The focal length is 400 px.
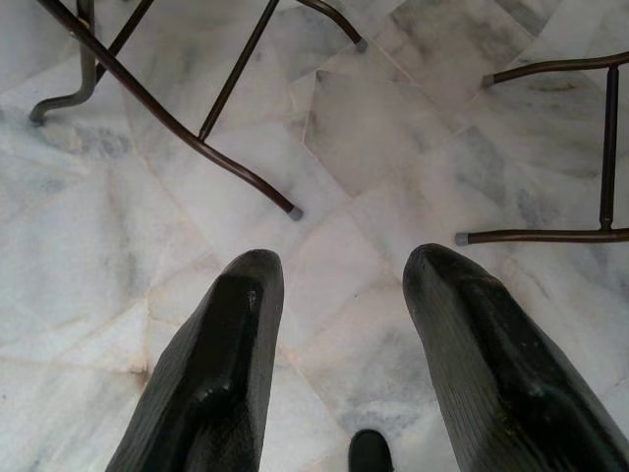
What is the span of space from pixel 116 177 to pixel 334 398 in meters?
0.638

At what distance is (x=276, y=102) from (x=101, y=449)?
0.765m

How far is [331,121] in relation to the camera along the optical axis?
2.975ft

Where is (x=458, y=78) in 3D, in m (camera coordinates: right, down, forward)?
(0.335, -0.376, 0.948)

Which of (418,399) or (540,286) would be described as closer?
(418,399)

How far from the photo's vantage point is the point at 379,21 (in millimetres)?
1008

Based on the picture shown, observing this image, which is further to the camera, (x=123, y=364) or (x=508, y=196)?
(x=508, y=196)

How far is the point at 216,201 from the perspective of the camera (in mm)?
838

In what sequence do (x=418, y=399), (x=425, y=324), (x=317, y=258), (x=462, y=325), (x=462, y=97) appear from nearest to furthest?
(x=462, y=325), (x=425, y=324), (x=418, y=399), (x=317, y=258), (x=462, y=97)

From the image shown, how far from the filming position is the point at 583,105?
0.923 metres

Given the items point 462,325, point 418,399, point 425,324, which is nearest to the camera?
point 462,325

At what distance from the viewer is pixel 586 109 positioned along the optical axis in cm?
91.9

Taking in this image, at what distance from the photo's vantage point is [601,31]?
998 millimetres

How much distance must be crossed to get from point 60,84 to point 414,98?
2.732 ft

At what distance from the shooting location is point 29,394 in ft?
2.323

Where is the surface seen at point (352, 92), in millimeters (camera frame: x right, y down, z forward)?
(81, -334, 932)

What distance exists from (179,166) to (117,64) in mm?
288

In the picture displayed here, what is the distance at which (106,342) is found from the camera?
0.738 metres

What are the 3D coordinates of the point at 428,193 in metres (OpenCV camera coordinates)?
(0.238, -0.091, 0.853)

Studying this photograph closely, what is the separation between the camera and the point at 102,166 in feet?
2.847

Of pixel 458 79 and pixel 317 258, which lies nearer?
pixel 317 258

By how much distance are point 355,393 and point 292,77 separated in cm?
70.9

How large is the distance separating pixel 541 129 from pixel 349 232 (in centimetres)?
50.9
